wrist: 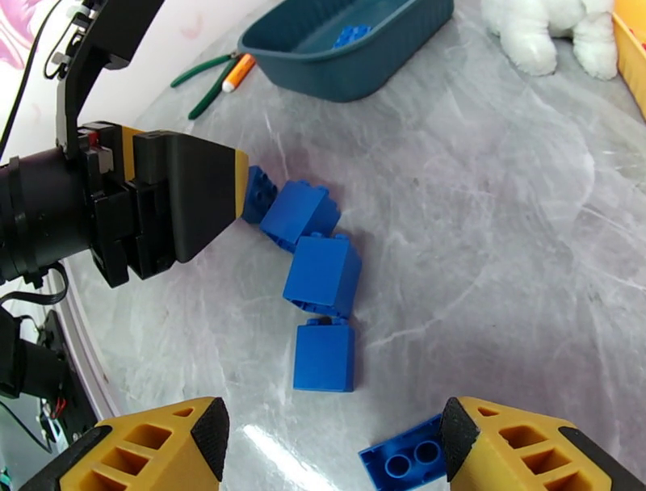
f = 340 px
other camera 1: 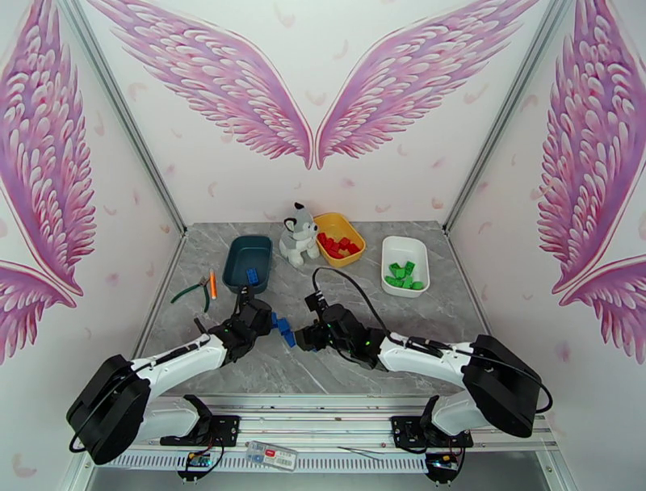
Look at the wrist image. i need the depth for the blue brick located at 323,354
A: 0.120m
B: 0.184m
B
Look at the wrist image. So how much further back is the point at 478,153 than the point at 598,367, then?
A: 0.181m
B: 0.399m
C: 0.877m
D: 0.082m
D
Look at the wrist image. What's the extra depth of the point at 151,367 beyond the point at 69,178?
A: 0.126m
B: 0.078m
A
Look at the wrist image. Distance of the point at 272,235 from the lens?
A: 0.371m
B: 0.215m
B
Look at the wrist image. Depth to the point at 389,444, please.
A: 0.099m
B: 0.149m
B
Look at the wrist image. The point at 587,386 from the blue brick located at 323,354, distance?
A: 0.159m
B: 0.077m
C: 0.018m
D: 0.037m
A
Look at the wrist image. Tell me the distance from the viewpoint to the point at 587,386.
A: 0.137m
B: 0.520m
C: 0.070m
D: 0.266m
A
